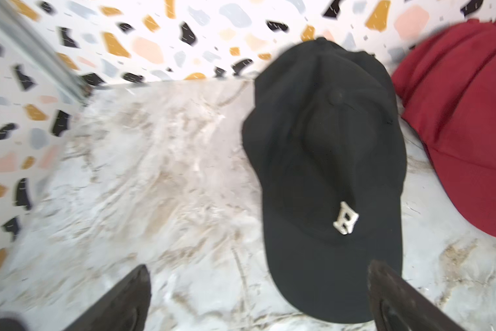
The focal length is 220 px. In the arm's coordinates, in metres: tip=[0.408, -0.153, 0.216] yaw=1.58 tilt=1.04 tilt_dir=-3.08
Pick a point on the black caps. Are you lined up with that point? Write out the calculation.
Black caps: pixel (321, 150)
Going straight down, the gripper lands at: (272, 290)
Gap right in the image ≈ 0.059 m
Gap up in the image ≈ 0.114 m
Image right, in the arm's axes = (cos(yaw), sin(yaw)) = (cos(1.58), sin(1.58)) = (-0.009, 1.000)
Image up, in the arm's axes = (-sin(yaw), cos(yaw)) = (-1.000, -0.009)
Move = gap right · image right + gap up · image up = 0.059 · (-0.009, 1.000) + 0.114 · (-1.000, -0.009) = (-0.115, 0.058) m
New position = tip + move = (0.408, -0.153) + (-0.115, 0.058) = (0.293, -0.095) m
Length of the move = √((-0.115)² + 0.058²) = 0.129 m
Lined up (within 0.02 m)? 0.129 ≥ 0.02, so no
